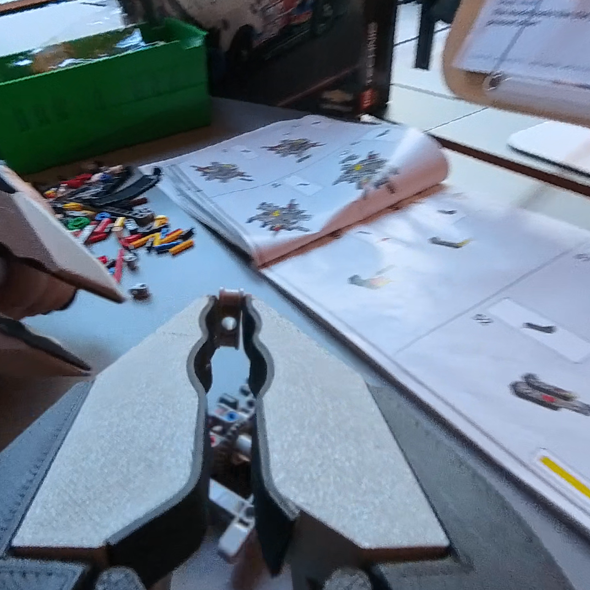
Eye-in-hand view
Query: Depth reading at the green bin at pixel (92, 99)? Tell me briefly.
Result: Looks like 527mm.
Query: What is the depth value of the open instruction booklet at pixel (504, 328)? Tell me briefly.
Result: Maybe 274mm.
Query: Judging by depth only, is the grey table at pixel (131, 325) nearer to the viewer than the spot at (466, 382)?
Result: No
